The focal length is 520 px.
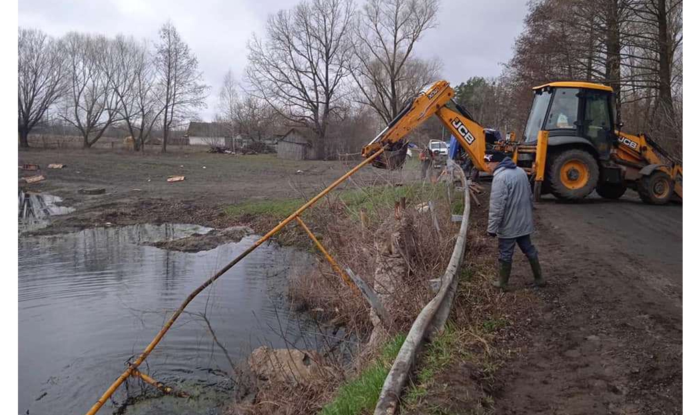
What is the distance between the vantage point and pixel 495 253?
26.1ft

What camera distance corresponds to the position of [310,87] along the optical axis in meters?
56.4

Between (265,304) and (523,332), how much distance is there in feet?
18.2

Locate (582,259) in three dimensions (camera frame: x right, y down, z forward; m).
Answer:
(3.37, 0.74, 7.30)

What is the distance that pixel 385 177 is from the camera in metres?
9.55

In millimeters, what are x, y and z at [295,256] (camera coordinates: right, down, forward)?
(-1183, 1216, 12992)

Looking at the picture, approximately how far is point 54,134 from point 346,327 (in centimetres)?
5289

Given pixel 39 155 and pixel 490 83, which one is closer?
pixel 39 155

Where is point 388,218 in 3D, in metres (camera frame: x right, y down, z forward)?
(0.66, 0.16, 7.53)

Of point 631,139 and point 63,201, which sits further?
point 63,201

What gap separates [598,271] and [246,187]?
742 inches

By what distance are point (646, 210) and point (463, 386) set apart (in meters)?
9.60

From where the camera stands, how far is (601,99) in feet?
39.4

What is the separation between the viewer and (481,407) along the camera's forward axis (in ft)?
11.8

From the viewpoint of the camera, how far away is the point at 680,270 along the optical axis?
666 centimetres

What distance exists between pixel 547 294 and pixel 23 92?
5159 centimetres

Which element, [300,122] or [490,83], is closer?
[300,122]

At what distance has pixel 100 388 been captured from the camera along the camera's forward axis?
6.63 m

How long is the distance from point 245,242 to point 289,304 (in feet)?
16.4

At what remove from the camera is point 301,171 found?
33.0 meters

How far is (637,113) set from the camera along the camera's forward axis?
71.4 ft

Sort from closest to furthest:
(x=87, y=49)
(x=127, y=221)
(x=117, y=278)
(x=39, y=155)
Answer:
(x=117, y=278)
(x=127, y=221)
(x=39, y=155)
(x=87, y=49)

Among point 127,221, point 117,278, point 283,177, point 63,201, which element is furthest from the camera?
point 283,177
